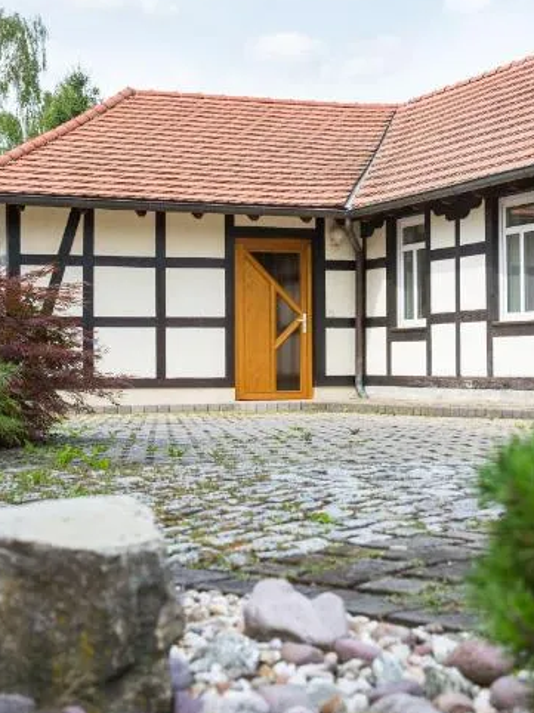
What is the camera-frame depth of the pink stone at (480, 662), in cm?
278.1
